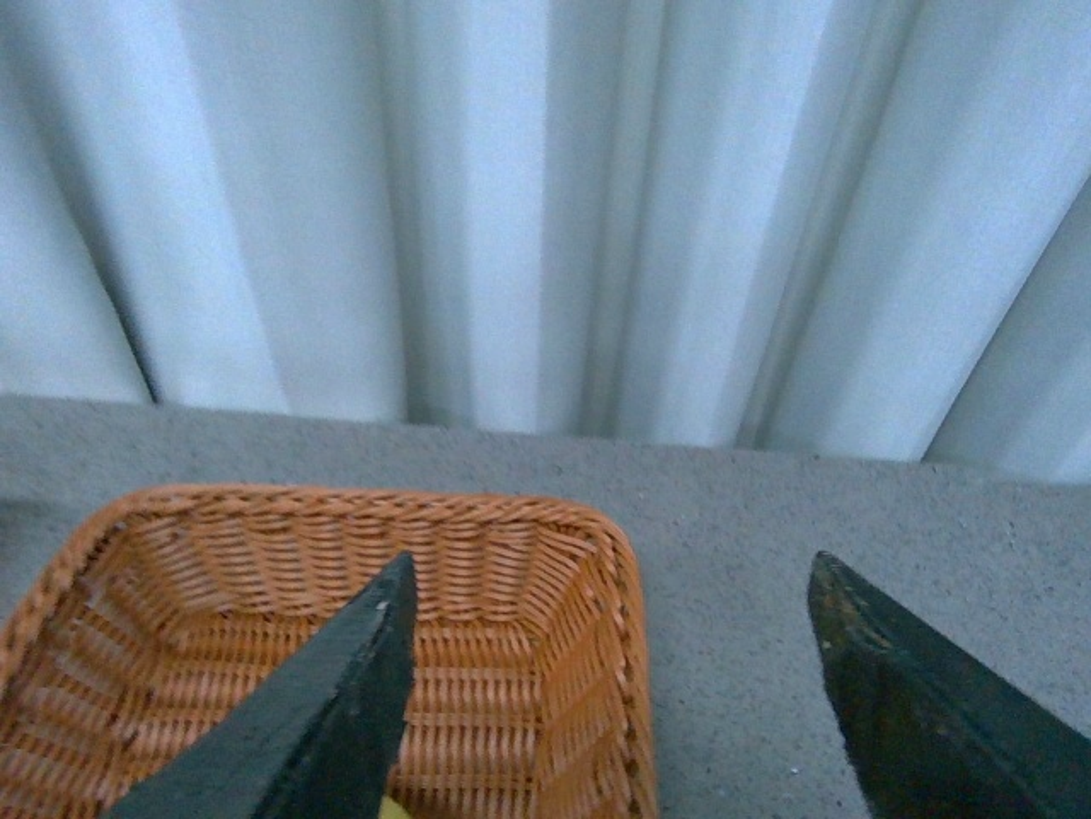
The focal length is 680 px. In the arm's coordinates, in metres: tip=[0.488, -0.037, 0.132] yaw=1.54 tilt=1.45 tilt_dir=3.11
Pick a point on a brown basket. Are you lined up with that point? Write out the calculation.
Brown basket: pixel (513, 521)
Going straight down, the gripper lands: below the picture
Offset right in the picture ~ -0.020 m
Offset up in the picture ~ 0.153 m
Picture right, in the arm's axes = (cos(yaw), sin(yaw)) = (cos(1.54), sin(1.54)) = (0.031, 1.000)
Picture up, in the arm's axes = (-sin(yaw), cos(yaw)) = (-1.000, 0.031)
Move = offset right * picture right + offset up * picture up = -0.020 * (0.031, 1.000) + 0.153 * (-1.000, 0.031) = (-0.154, -0.015) m
Target = tip + move = (0.488, -0.037) + (-0.154, -0.015) = (0.334, -0.052) m
Length of the move = sqrt((-0.154)**2 + (-0.015)**2) = 0.155 m
Lined up (within 0.02 m)? 0.155 >= 0.02, so no
